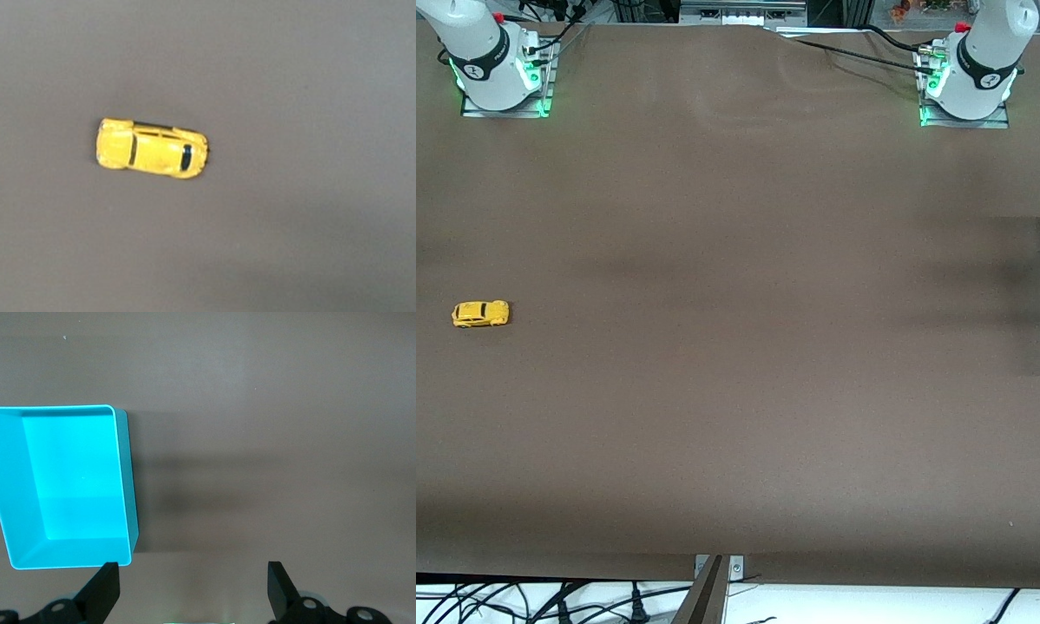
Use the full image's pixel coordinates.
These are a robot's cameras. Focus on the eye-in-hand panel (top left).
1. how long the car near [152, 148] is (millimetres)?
107 mm
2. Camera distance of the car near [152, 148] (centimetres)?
46.9 cm
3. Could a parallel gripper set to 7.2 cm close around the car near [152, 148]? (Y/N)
Y
